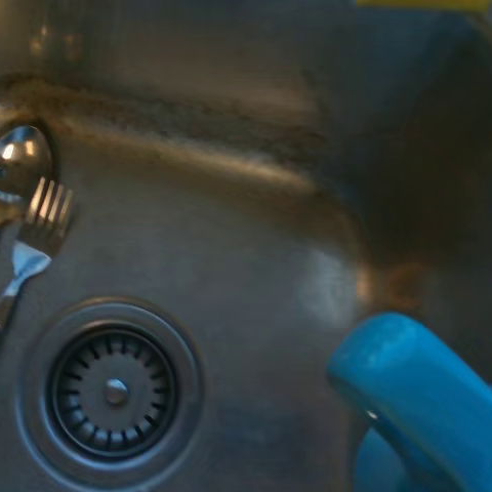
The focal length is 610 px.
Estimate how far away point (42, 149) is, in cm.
44.1
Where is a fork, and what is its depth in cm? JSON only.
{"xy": [35, 230], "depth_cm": 43.1}
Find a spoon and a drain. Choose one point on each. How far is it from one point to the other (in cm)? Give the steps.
Spoon: pixel (7, 186), depth ≈ 43.4 cm
Drain: pixel (114, 386), depth ≈ 41.0 cm
Offset in the image plane ≈ 15.7 cm
Depth offset = 43.4 - 41.0 = 2.4 cm
Distance = √(offset in the image plane² + depth offset²) = √(15.7² + 2.4²) = 15.9 cm
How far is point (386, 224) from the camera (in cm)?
42.9
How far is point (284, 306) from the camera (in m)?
0.434
